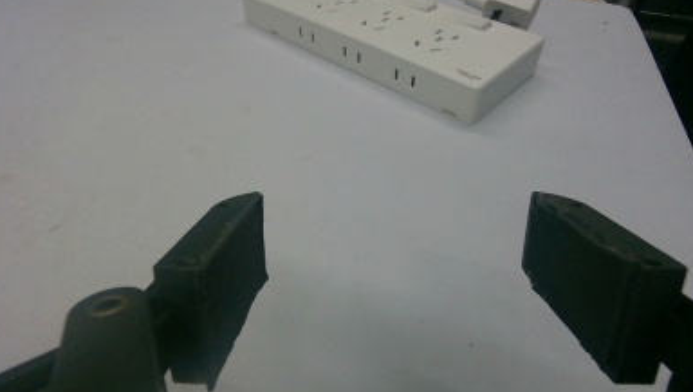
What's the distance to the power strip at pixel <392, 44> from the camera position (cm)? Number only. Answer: 24
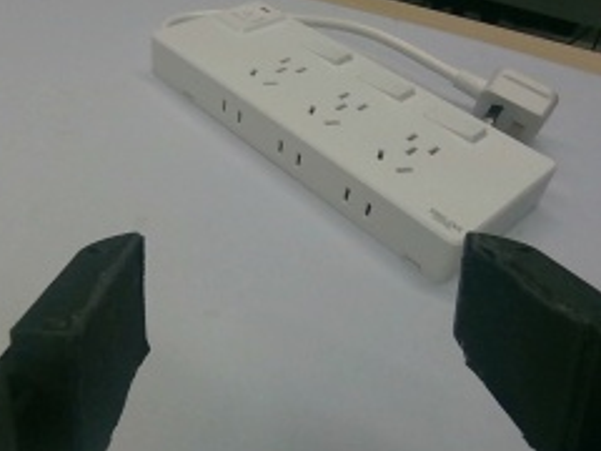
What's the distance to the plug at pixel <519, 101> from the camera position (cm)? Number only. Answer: 30
